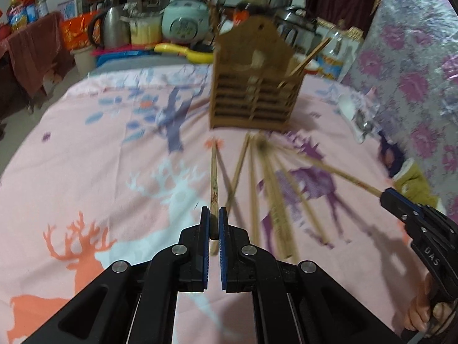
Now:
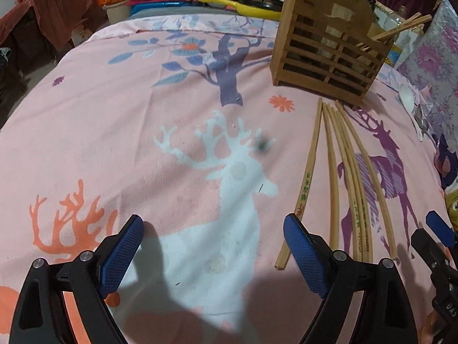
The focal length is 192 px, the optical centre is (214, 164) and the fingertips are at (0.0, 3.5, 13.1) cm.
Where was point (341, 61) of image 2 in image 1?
[261, 100]
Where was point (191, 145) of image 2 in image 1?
[150, 183]
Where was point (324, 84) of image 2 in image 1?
[249, 121]
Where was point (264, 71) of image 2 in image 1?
[203, 118]
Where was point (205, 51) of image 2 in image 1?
[157, 107]
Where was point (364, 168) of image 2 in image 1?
[285, 180]
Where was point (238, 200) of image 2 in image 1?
[181, 214]
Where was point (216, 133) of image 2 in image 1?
[165, 174]
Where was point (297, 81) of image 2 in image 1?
[228, 123]
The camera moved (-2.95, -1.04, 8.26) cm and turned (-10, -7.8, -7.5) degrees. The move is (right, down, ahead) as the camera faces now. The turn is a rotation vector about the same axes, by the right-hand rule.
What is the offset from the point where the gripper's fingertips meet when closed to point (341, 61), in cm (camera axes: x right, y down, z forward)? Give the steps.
Match in image 1: (261, 100)
Lens distortion: too large to triangulate
Depth ≈ 17.8 cm
Right of the camera ≈ 16.3 cm
Down from the camera ≈ -13.2 cm
From the fingertips = (right, down, depth) - fingertips = (16.3, -13.2, 17.8) - (0.0, 3.5, 13.1) = (16.3, -16.7, 4.7) cm
Between the fingers? no
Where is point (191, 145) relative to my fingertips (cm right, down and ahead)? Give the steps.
Match in image 1: (150, 183)
Lens distortion: too large to triangulate
Depth ≈ 15.6 cm
Right of the camera = (x - centre x) × depth / focal length = (191 - 214) × 15.6 / 192 = -1.9 cm
Down from the camera = (y - centre y) × depth / focal length = (145 - 164) × 15.6 / 192 = -1.5 cm
From the fingertips = (right, down, depth) - fingertips = (-1.9, -1.5, 15.6) - (0.0, 3.5, 13.1) = (-1.9, -5.0, 2.5) cm
Between the fingers? no
